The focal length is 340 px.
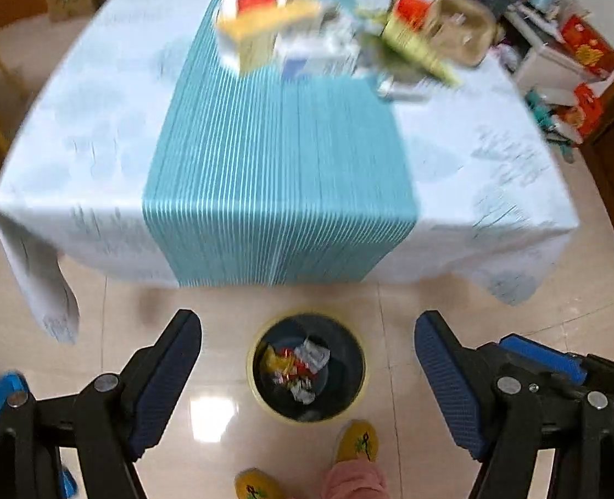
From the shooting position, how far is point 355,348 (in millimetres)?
683

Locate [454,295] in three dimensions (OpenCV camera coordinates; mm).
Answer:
(464, 151, 995)

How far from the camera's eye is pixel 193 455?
70.9 centimetres

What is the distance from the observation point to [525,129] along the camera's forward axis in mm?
371

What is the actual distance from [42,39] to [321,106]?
200.0 cm

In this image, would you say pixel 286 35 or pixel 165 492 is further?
pixel 165 492

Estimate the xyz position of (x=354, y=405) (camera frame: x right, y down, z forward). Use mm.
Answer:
(91, 299, 599)

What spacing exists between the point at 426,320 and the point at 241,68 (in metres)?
0.309

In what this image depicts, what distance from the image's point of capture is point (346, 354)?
0.731 meters

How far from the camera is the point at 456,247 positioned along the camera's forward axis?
1.096ft

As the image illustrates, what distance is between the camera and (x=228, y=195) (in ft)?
0.852

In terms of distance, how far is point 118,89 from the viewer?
287 millimetres

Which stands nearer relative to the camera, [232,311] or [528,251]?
[528,251]

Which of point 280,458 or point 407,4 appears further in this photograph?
point 280,458

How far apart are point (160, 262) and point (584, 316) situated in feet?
5.026

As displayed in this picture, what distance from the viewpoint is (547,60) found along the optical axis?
1.185 m

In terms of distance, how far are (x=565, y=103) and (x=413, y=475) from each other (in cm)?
188.3

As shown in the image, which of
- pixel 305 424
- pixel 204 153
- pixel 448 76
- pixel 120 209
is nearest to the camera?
pixel 120 209

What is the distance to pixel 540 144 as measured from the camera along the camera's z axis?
14.39 inches

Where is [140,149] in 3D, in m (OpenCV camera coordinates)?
(-0.147, -0.087, 0.264)

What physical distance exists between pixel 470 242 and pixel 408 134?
0.129 metres

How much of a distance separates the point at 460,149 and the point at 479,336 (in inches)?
32.65

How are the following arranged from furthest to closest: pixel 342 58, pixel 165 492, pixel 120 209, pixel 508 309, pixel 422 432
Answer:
pixel 508 309 > pixel 422 432 > pixel 165 492 > pixel 342 58 > pixel 120 209
